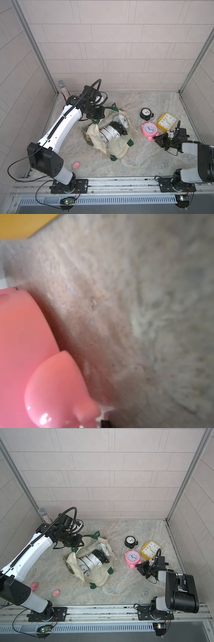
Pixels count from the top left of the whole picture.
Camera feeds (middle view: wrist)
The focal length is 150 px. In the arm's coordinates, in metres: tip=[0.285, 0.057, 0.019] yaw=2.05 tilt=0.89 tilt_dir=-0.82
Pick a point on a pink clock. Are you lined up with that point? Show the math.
Pink clock: pixel (7, 352)
Spot straight below the gripper: (88, 426)
Gap right in the picture: about -0.037 m
Gap up in the picture: about 0.048 m
Picture right, in the arm's axes = (cos(yaw), sin(yaw)) = (cos(2.05), sin(2.05)) = (-0.461, 0.887)
Picture up, in the arm's axes = (-sin(yaw), cos(yaw)) = (-0.887, -0.461)
Move = gap right * picture right + gap up * picture up = -0.037 * (-0.461, 0.887) + 0.048 * (-0.887, -0.461) = (-0.026, -0.055) m
Target = tip + move = (0.285, 0.057) + (-0.026, -0.055) = (0.259, 0.002) m
Length of the move = sqrt((-0.026)^2 + (-0.055)^2) = 0.061 m
Lined up (within 0.02 m)? 0.061 >= 0.02, so no
